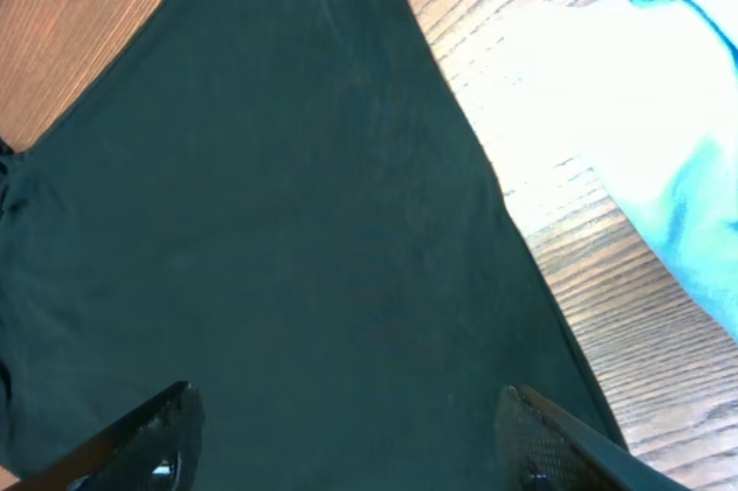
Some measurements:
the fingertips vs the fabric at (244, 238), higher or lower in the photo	lower
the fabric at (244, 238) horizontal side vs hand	left
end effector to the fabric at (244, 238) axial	22.5 cm
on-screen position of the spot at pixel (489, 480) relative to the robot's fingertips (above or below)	below
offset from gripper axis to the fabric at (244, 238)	7.7 cm to the left / 6.0 cm down
